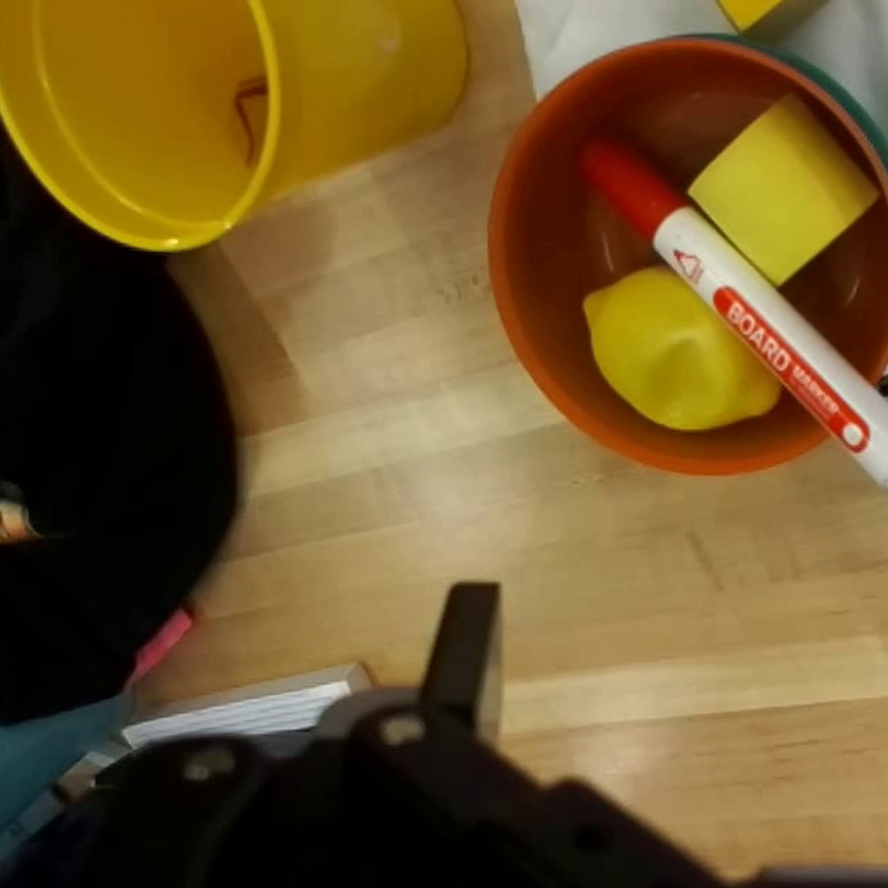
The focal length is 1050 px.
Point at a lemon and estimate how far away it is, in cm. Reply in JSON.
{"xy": [675, 353], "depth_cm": 29.8}
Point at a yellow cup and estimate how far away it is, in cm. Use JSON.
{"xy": [358, 86], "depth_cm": 28.0}
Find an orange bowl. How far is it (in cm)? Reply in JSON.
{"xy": [542, 272], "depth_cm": 31.9}
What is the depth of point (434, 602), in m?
0.449
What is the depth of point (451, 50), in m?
0.338
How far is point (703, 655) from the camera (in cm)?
41.4
